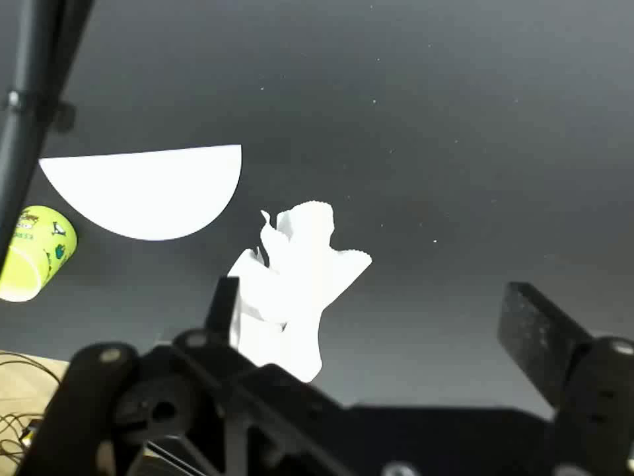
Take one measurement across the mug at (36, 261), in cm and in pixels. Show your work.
True size ≈ 12.3 cm
Opposite edges: (22, 301), (56, 210)
Apparent size = √((56 − 22)² + (301 − 210)²) = 97 px
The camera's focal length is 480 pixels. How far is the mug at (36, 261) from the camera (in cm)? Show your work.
Depth = focal length × true size / apparent size = 480 × 12.3 / 97 = 60.9 cm
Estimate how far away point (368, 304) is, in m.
0.662
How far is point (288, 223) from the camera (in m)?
0.372
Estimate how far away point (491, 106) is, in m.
0.508
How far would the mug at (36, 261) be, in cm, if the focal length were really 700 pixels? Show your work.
Depth = focal length × true size / apparent size = 700 × 12.3 / 97 = 88.8 cm
